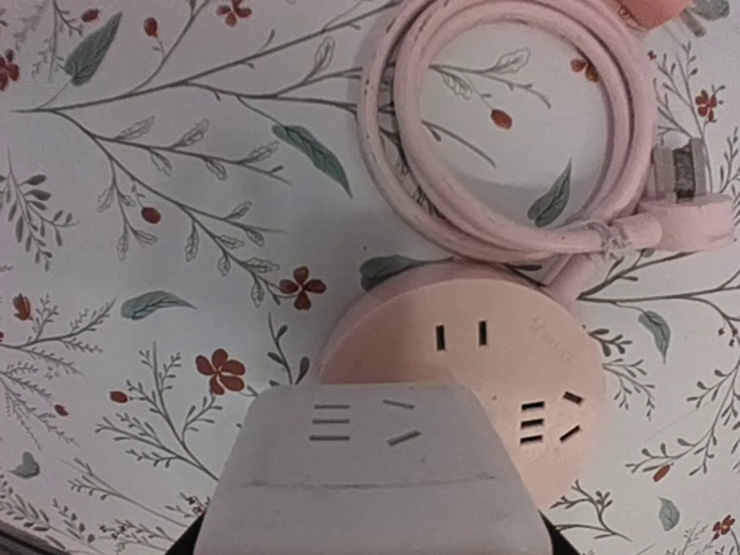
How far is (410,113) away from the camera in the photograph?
14.4 cm

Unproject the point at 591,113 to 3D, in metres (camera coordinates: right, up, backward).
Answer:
(0.080, 0.060, -0.145)

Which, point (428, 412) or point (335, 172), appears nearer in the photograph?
point (428, 412)

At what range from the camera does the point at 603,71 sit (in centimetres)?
14.0

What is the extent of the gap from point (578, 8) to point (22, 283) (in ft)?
0.81

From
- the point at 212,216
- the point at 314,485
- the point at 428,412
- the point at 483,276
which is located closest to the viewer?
the point at 314,485

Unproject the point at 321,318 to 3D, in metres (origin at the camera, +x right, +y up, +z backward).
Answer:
(-0.017, -0.014, -0.160)

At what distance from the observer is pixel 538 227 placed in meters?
0.15

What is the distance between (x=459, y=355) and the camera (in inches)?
5.21

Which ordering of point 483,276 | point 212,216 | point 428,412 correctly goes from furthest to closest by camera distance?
point 212,216
point 483,276
point 428,412

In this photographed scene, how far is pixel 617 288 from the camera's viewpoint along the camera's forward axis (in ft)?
0.52

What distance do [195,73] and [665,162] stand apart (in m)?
0.17

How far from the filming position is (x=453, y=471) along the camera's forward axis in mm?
71

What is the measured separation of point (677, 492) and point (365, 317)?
0.19 m

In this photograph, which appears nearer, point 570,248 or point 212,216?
point 570,248

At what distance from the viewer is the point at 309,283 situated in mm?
158

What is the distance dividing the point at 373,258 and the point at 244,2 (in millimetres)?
104

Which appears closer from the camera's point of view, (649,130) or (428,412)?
(428,412)

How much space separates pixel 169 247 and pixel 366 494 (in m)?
0.12

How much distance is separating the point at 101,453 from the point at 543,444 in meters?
0.18

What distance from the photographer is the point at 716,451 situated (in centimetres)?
17.3

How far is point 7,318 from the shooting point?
6.34 inches

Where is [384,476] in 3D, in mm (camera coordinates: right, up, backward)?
(2, -33, -70)
